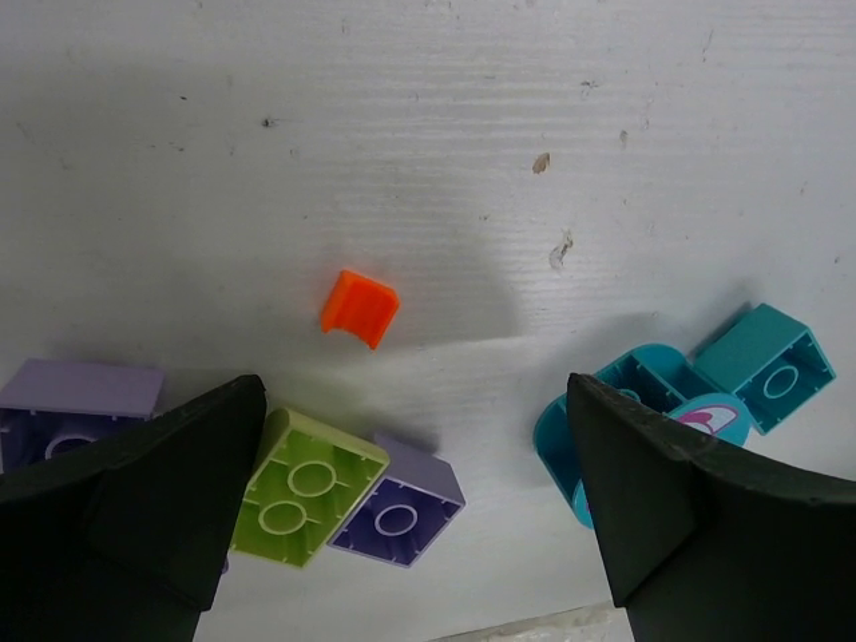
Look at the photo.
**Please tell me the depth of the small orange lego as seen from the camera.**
0.141 m

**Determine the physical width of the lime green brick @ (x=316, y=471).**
0.029 m

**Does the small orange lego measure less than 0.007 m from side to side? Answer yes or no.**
No

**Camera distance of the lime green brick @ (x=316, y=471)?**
0.145 m

